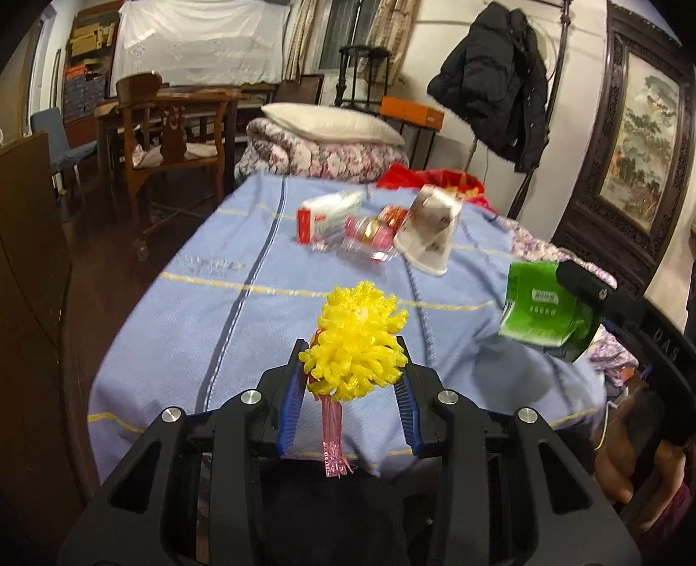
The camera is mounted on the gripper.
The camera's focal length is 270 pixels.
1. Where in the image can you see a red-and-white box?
(x=325, y=214)
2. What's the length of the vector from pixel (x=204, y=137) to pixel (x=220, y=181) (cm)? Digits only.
143.3
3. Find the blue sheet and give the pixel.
(x=195, y=313)
